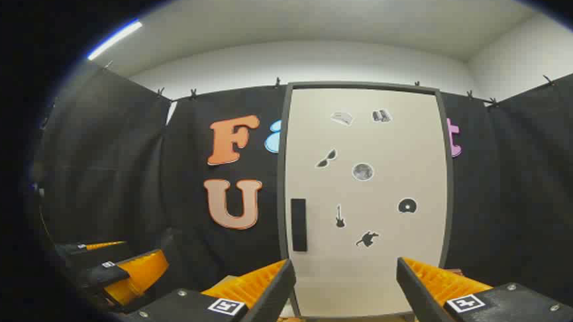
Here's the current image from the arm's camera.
(1) Find the distance between the point at (306, 268) and the camera.
Solution: Somewhere near 414 millimetres.
(2) Could you work out the distance between the point at (193, 252) and the point at (304, 282)?
Solution: approx 864 millimetres
(3) Is it the point at (453, 79) or the point at (343, 292) that's farther from the camera?
Solution: The point at (453, 79) is further away.
(4) From this vantage point, how far off is the point at (265, 209)?
Solution: Around 1039 millimetres.
